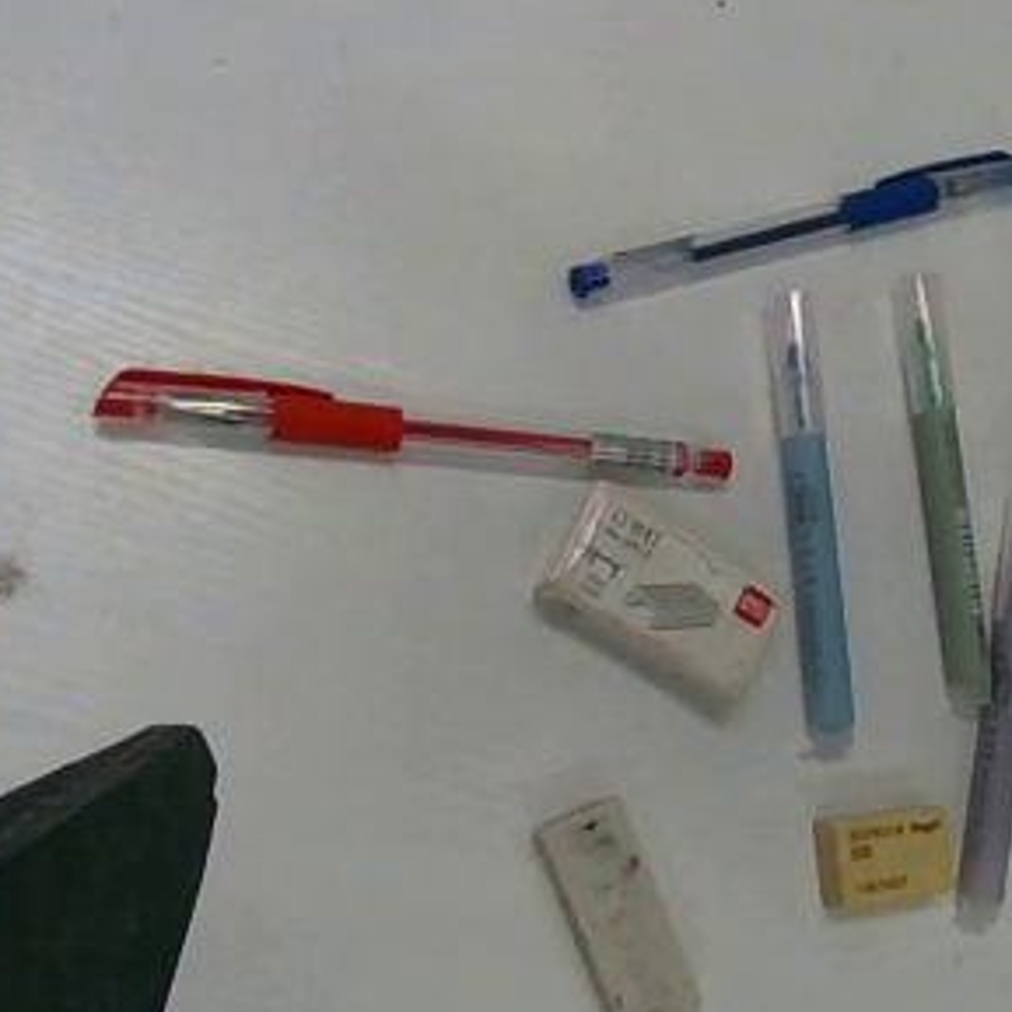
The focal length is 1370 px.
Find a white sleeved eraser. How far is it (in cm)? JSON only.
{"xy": [625, 933], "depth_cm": 31.1}
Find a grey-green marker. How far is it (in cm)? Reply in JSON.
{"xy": [957, 600], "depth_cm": 36.5}
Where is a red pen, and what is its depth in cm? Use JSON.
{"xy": [288, 414], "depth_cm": 30.4}
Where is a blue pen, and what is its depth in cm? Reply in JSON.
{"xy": [989, 176], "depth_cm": 39.2}
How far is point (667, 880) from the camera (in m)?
0.327
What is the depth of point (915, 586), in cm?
36.7
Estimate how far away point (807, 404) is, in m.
0.356
